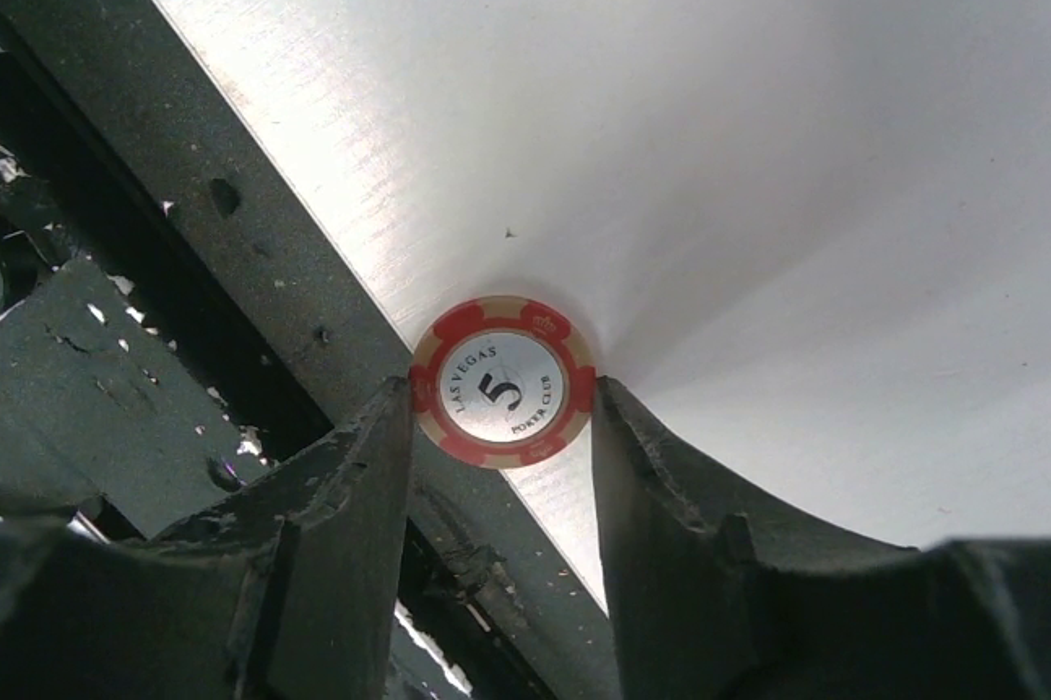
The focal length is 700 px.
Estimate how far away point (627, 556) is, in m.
0.10
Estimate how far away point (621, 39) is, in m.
0.13
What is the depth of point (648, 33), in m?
0.13
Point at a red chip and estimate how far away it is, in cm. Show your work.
Location: (502, 371)
Edges: (491, 298), (516, 467)
Size in the image = sqrt((516 - 491)^2 + (467 - 298)^2) = 171 px
Physical size: about 3.7 cm
Distance = focal length * physical size / size in the image = 700 * 3.7 / 171 = 15.1 cm
